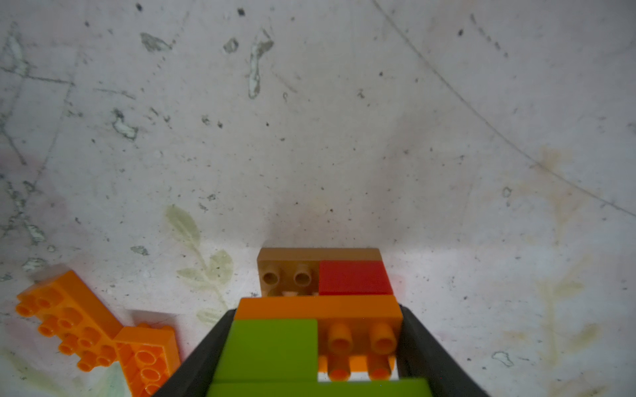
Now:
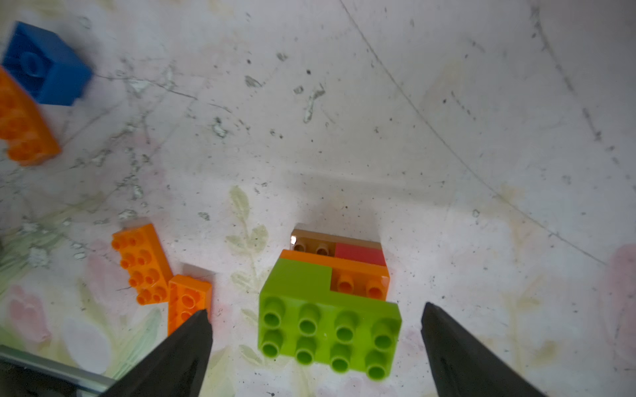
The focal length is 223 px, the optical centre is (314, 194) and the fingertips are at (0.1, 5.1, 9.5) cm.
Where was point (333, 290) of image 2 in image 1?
[324, 353]
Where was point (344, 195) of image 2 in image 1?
[325, 195]
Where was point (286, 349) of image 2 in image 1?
out of view
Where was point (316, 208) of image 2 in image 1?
[291, 218]
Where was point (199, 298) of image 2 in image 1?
[160, 351]
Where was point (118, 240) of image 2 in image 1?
[25, 304]
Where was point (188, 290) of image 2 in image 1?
[143, 346]
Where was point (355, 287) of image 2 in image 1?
[355, 341]
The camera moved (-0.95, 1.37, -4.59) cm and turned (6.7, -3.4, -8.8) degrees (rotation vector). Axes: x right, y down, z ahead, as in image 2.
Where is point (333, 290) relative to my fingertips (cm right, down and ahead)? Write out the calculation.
Match in image 1: (324, 353)
Lens distortion: small
With the camera's turn undone = (324, 353) rotated by (-6.7, 3.4, 8.8) degrees = (310, 397)
Shift in y = 397 - 290 = 107 px
Pixels from centre = 397 - 194 = 203 px
Depth = (focal length * move down - pixels from centre * move ahead) / shift = (223 * 1.37 - 203 * (-4.59)) / 107 = (305.51 - (-931.77)) / 107 = 1237.28 / 107 = 11.6 cm
Right of the camera: about 1.0 cm
Down from the camera: about 4.7 cm
From the fingertips = (right, down, depth) - fingertips = (1.0, 4.7, 11.6) - (0.1, 5.1, 9.5) = (0.9, -0.4, 2.1) cm
Would the fingertips close on that exact spot? no
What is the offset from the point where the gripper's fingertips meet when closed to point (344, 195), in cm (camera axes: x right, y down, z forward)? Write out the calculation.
Match in image 1: (325, 195)
Lens distortion: small
With the camera's turn undone = (325, 195) rotated by (-6.7, 3.4, 8.8) degrees = (336, 224)
Shift in y = 224 - 195 = 29 px
Pixels from centre = 224 - 194 = 30 px
Depth = (focal length * move down - pixels from centre * move ahead) / shift = (223 * 1.37 - 30 * (-4.59)) / 29 = (305.51 - (-137.7)) / 29 = 443.21 / 29 = 15.3 cm
Right of the camera = (x - centre x) * depth / focal length = (344 - 314) * 15.3 / 223 = 2.1 cm
Down from the camera = (y - centre y) * depth / focal length = (195 - 194) * 15.3 / 223 = 0.1 cm
From the fingertips = (right, down, depth) - fingertips = (2.1, 0.1, 15.3) - (0.1, 5.1, 9.5) = (2.0, -5.0, 5.8) cm
Would the fingertips close on that exact spot? no
